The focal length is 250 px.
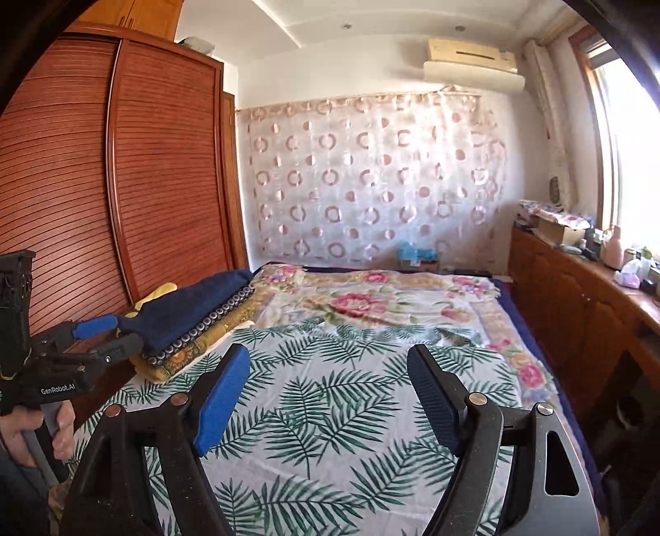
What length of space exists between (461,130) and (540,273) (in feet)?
4.119

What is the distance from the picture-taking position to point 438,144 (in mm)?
1687

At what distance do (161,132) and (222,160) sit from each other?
0.463 meters

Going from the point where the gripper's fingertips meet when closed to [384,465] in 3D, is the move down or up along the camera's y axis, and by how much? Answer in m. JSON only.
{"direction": "down", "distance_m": 0.188}

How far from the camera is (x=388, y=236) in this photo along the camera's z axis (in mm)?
2090

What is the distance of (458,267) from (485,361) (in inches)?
71.51

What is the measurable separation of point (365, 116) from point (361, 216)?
863mm

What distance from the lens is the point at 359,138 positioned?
6.026ft

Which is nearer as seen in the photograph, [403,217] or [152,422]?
[152,422]

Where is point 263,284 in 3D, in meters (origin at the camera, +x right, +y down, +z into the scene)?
(-0.369, 0.020, 1.418)

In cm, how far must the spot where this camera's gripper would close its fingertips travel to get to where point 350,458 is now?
22.8

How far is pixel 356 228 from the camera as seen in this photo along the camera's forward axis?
2.127m

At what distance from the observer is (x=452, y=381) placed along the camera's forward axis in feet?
0.284

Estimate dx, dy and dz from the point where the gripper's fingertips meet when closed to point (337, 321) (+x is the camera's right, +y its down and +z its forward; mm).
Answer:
(34, 133, 912)

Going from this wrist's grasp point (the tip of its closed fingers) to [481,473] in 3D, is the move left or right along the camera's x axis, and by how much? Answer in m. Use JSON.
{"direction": "right", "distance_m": 0.039}

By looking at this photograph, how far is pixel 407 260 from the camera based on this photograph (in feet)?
6.369

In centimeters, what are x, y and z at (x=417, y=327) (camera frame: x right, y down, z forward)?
(35.1, 18.5, 95.1)

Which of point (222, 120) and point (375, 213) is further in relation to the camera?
point (375, 213)

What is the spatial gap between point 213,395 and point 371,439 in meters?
0.279

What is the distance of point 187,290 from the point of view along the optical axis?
48.6 centimetres

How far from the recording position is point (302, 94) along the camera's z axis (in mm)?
1795

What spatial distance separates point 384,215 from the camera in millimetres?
2034

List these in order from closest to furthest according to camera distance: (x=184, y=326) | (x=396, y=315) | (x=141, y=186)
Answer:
(x=184, y=326) → (x=141, y=186) → (x=396, y=315)

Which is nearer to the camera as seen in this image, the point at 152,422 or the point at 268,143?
the point at 152,422

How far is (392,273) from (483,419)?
147.8 centimetres

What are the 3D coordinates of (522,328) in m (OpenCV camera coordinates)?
(0.862, 0.214, 0.878)

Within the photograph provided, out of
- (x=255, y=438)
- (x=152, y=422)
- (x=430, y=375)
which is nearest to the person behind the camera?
(x=152, y=422)
